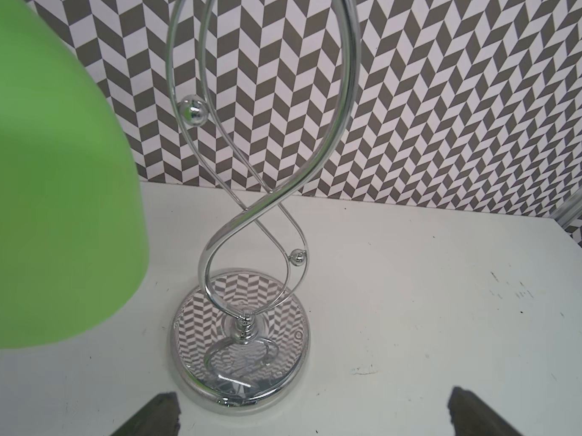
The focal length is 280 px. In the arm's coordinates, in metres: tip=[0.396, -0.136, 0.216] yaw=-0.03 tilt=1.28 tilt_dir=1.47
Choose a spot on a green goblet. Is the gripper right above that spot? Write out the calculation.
Green goblet: at (0, 162)
Going straight down, the gripper lands: below the picture
Offset right in the picture: about -0.089 m
Offset up in the picture: about 0.030 m
Picture right, in the arm's axes = (cos(yaw), sin(yaw)) = (cos(-0.03), sin(-0.03)) = (1.000, -0.030)
Picture up, in the arm's axes = (-sin(yaw), cos(yaw)) = (0.030, 1.000)
Move = offset right * picture right + offset up * picture up = -0.089 * (1.000, -0.030) + 0.030 * (0.030, 1.000) = (-0.088, 0.033) m
Goal = tip + move = (0.396, -0.136) + (-0.088, 0.033) = (0.308, -0.103) m
Distance to move = sqrt((-0.088)^2 + 0.033^2) = 0.094 m
Lined up (within 0.02 m)? 0.094 >= 0.02, so no
